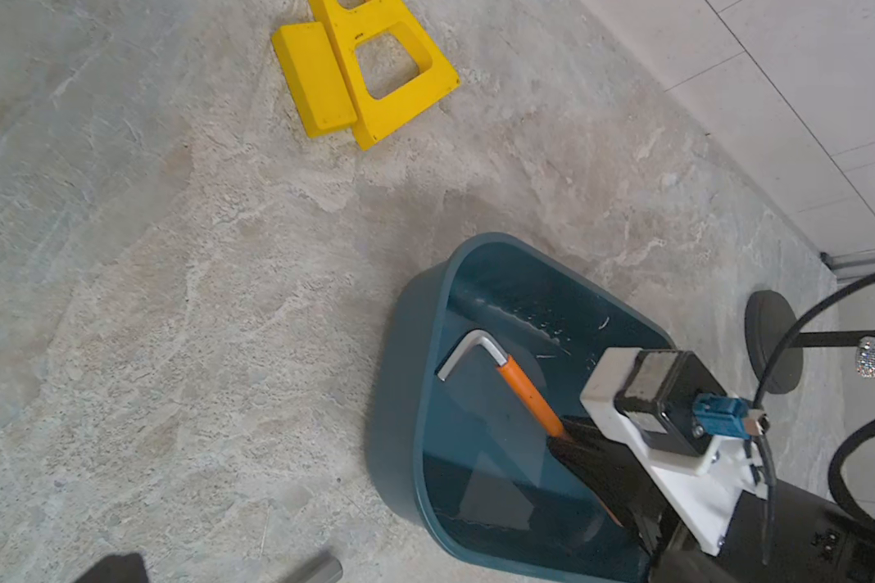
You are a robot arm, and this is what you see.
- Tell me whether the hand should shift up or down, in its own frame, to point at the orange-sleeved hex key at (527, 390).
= down
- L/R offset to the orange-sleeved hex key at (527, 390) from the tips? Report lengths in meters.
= 0.075 right
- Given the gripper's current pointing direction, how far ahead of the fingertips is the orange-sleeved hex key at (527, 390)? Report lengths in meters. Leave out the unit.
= 0.206
